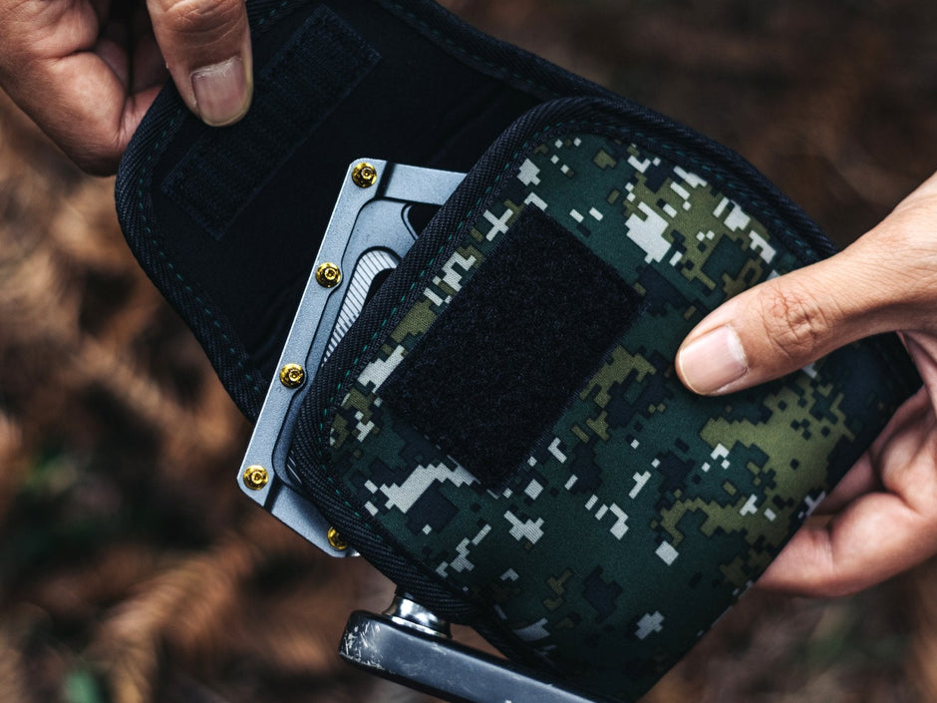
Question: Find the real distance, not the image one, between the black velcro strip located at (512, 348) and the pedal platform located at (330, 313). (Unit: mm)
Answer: It's about 50 millimetres.

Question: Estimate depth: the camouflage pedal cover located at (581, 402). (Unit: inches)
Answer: The camouflage pedal cover located at (581, 402) sits about 15.5 inches away.

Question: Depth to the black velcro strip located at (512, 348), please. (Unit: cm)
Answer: Estimated at 38.8 centimetres.

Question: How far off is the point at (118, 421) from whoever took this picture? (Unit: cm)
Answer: 57.2 centimetres, roughly.

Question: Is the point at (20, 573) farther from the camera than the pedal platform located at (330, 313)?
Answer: Yes.

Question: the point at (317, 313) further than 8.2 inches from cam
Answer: Yes.

